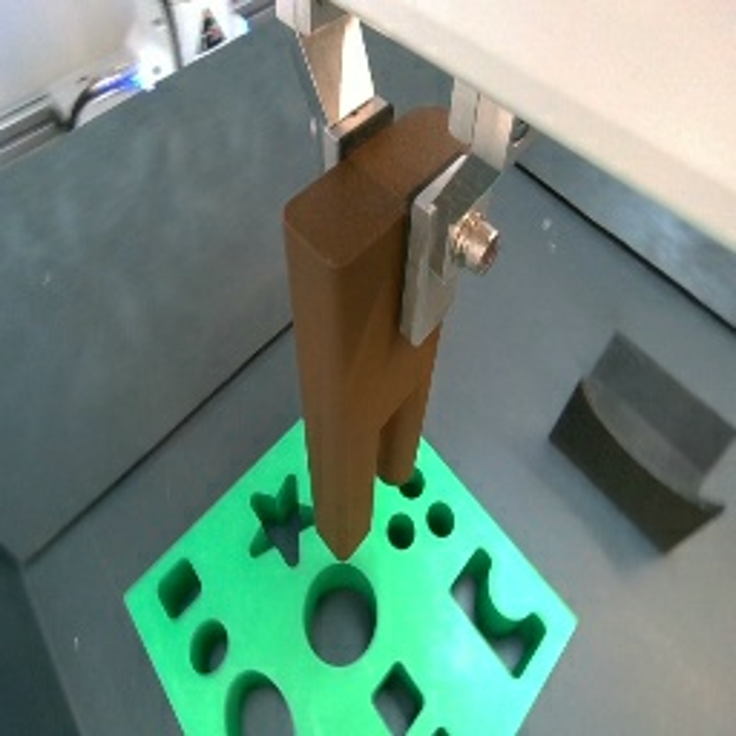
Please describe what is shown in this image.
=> A metal gripper holds a brown block with two prongs above a green board with variously shaped holes, while a dark block with a curved side rests on the grey surface nearby.
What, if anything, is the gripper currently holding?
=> A brown, two-pronged block
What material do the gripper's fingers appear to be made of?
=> The gripper's fingers appear to be made of metal.
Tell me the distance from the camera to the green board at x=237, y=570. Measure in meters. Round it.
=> 0.33 m
